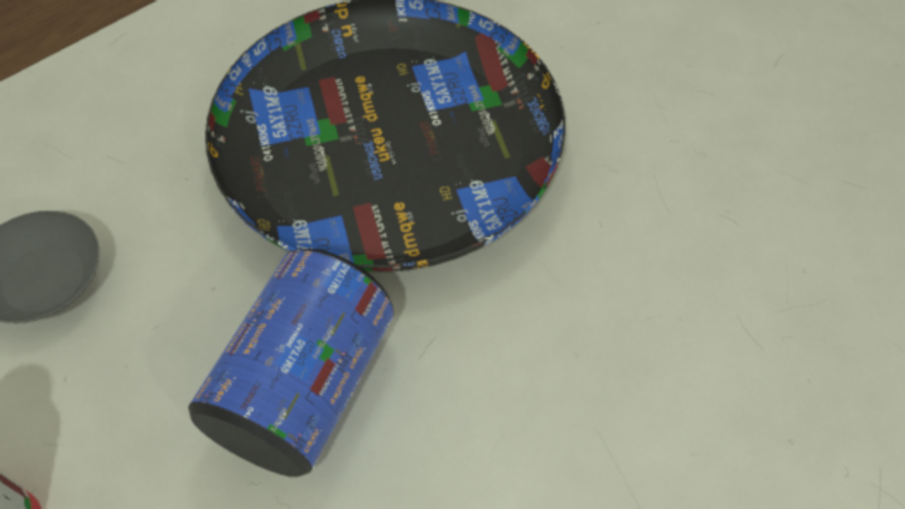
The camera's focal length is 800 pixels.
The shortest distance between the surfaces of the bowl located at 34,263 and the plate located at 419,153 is 8 centimeters.
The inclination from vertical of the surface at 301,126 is 90°.
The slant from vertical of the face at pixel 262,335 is 74°.
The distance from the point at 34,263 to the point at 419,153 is 27 centimeters.
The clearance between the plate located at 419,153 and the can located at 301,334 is 1 centimeter.
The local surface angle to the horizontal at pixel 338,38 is 35°.
